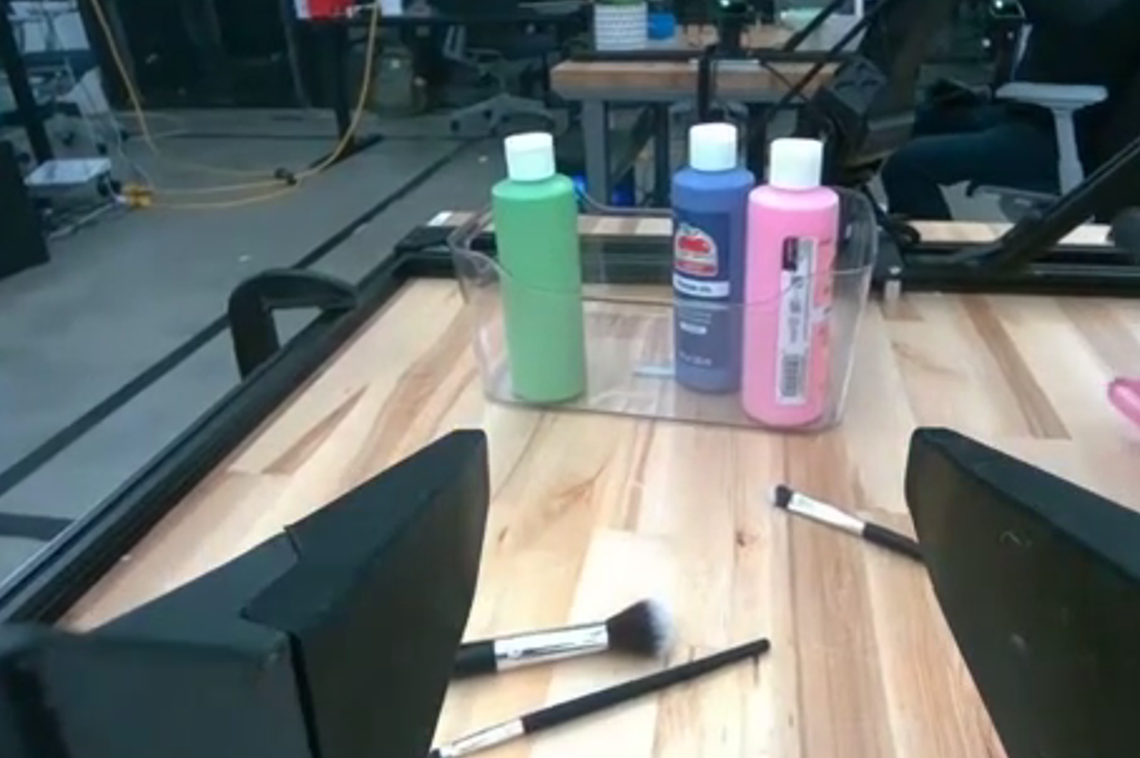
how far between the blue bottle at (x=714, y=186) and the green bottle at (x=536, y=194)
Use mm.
Around 100 mm.
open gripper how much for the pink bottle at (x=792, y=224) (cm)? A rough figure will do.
Looks like 5 cm.
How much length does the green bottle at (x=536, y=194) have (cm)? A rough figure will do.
About 17 cm, I think.
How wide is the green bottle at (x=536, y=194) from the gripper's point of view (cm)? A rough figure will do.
Just about 4 cm.
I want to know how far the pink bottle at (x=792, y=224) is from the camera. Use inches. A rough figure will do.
Somewhere near 16 in.
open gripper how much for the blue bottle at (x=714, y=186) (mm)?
I'd say 38 mm.
